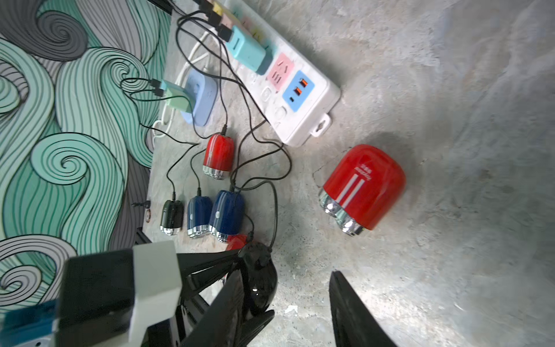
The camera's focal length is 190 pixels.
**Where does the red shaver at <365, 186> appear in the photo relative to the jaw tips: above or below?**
above

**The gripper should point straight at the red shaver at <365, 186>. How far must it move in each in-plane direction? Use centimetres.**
right 6.6 cm and up 0.7 cm

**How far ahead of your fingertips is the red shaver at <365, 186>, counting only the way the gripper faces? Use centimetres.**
7.5 cm

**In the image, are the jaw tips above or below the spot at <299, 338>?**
above

